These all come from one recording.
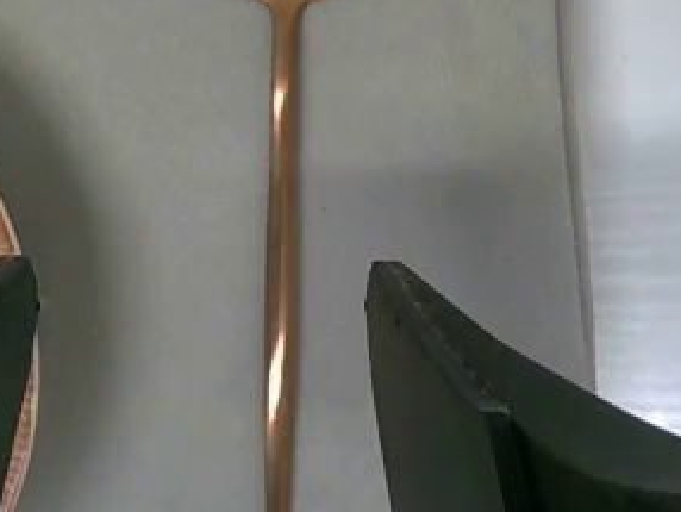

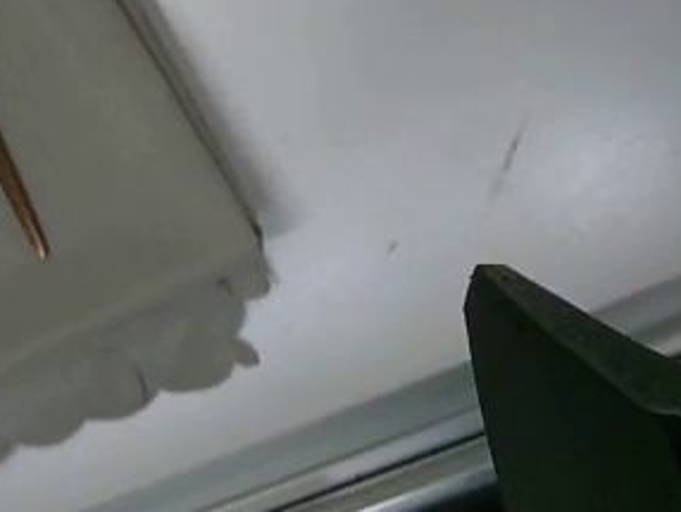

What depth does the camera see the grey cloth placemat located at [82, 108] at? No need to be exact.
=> 365 millimeters
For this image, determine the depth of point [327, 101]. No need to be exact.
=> 367 millimeters
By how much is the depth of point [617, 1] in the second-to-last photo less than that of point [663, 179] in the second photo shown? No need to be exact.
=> 137 millimeters
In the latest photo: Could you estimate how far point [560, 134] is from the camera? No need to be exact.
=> 373 millimeters
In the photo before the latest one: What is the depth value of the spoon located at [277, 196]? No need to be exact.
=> 252 millimeters
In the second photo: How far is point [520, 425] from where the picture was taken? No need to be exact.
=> 129 millimeters
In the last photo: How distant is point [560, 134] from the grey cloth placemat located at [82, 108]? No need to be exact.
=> 189 millimeters
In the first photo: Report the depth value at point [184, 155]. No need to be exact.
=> 255 millimeters
